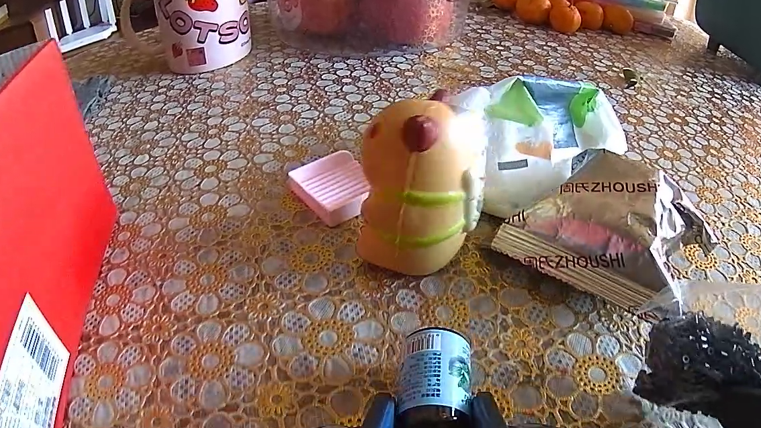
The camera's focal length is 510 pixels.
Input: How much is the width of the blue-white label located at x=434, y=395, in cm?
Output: 2.1 cm
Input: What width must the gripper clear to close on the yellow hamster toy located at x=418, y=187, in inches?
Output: Roughly 1.8 in.
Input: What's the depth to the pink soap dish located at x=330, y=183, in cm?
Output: 24.7 cm from the camera.
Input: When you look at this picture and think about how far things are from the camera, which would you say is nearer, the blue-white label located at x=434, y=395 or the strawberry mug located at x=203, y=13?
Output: That would be the blue-white label.
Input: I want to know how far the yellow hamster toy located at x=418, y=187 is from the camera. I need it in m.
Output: Somewhere near 0.182 m.
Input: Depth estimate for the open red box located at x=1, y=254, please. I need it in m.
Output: The depth is 0.126 m.
